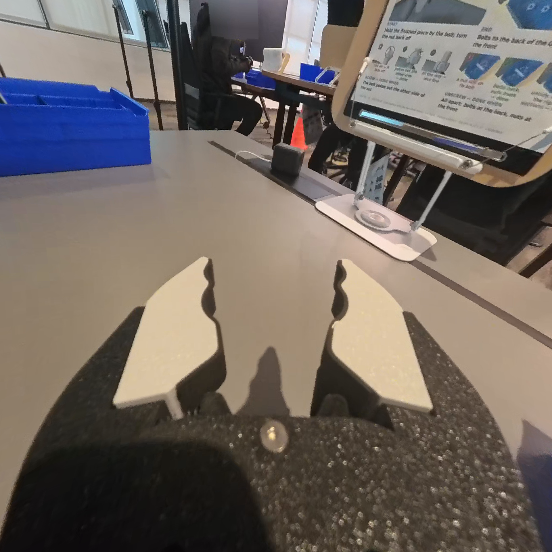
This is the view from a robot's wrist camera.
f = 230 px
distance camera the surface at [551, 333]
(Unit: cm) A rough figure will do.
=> 33
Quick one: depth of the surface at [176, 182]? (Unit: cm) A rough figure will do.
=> 47
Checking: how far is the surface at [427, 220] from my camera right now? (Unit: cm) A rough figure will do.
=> 111
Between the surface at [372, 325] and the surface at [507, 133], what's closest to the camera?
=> surface at [372, 325]
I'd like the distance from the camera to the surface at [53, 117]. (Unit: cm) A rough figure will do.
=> 37
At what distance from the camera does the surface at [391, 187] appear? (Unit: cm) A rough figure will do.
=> 183
